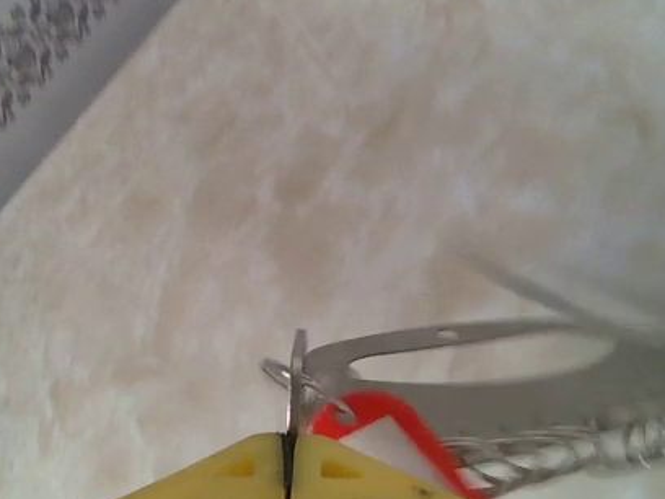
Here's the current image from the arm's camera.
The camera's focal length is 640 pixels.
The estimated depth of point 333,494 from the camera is 74 millimeters.
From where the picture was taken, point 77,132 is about 608 millimeters away.
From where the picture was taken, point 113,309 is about 416 millimeters away.
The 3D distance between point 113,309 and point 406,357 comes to 223 millimeters.
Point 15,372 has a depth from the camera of 440 millimeters.
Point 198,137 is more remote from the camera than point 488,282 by 199 millimeters.
